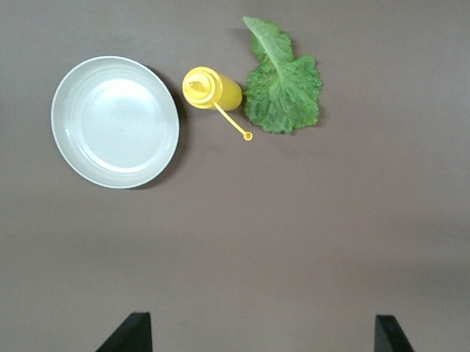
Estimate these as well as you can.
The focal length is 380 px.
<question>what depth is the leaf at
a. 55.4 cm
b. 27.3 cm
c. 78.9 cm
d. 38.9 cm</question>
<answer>a</answer>
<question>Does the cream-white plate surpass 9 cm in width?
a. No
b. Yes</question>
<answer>b</answer>
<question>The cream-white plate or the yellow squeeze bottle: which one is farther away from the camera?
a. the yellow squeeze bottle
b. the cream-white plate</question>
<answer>b</answer>
